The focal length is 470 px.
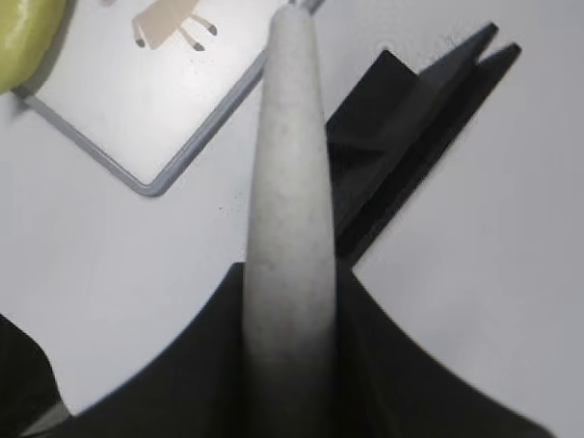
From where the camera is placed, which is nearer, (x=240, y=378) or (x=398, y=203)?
(x=240, y=378)

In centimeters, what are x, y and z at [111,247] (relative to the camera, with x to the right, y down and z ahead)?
(-12.7, 2.0, 33.5)

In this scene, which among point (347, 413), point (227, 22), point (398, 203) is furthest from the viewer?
point (227, 22)

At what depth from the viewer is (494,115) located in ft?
1.119

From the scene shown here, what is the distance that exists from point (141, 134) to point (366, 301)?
268 mm

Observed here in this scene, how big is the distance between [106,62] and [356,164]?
0.188m

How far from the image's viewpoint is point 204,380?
0.234 feet

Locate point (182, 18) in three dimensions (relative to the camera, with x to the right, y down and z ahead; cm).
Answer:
(-7.5, -13.7, 32.0)

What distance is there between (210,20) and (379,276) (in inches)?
8.52

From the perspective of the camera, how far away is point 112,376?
34.3cm

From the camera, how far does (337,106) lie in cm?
33.7

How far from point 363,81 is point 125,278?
220mm

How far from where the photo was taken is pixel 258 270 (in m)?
0.092

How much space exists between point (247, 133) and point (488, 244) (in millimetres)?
194

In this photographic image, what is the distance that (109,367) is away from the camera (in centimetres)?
34.2

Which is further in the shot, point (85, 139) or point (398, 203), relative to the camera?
point (85, 139)

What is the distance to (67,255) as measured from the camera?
0.334 metres

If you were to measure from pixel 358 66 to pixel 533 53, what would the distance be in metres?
0.126

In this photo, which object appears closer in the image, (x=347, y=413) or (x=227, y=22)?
(x=347, y=413)

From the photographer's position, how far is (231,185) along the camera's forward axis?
0.337 metres

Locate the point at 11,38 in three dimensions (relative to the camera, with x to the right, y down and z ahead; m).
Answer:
(-0.170, -0.110, 0.285)

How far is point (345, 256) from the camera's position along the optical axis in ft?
0.726

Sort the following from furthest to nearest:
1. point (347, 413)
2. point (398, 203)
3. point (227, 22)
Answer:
point (227, 22) → point (398, 203) → point (347, 413)
